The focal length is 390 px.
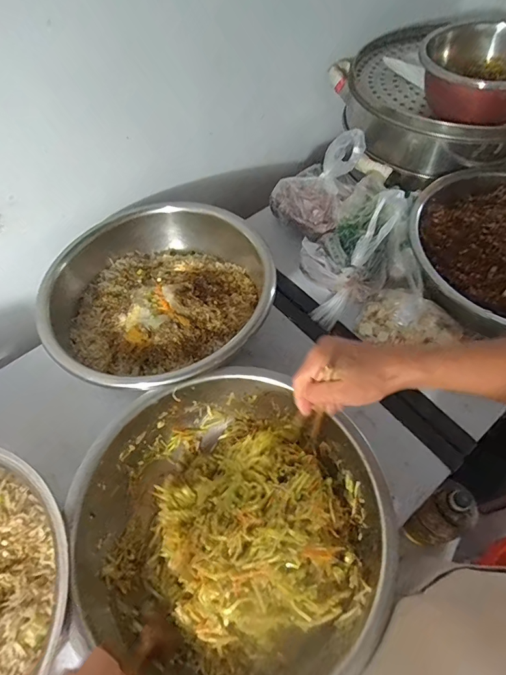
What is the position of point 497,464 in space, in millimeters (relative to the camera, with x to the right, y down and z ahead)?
(842, 438, 1355)

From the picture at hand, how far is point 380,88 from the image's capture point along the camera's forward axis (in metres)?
0.889

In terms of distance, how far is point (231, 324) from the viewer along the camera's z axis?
671 millimetres

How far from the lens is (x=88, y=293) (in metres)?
0.749

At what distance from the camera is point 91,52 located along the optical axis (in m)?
1.192

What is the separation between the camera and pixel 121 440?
1.801 ft

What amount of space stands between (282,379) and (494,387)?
26.8 centimetres

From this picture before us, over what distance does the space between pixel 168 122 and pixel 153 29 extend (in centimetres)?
24.3

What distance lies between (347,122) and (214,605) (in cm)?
101.3

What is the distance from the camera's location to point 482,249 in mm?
699

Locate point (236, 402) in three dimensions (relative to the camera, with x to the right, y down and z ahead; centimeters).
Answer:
(-2.6, 10.1, 61.5)

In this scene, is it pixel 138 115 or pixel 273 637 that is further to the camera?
pixel 138 115

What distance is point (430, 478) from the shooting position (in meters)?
0.615

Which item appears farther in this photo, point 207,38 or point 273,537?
point 207,38

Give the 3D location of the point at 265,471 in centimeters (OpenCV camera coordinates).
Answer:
(1.7, 17.9, 52.7)

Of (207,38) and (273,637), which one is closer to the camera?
(273,637)

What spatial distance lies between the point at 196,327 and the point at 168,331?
46 mm

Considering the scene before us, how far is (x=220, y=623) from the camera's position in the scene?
0.440 metres

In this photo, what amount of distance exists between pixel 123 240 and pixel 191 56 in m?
0.690

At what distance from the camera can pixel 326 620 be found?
1.469ft

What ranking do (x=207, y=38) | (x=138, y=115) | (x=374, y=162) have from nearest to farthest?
(x=374, y=162) → (x=207, y=38) → (x=138, y=115)

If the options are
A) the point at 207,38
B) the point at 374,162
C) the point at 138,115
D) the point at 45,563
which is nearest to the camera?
the point at 45,563

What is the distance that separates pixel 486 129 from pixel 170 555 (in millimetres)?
931
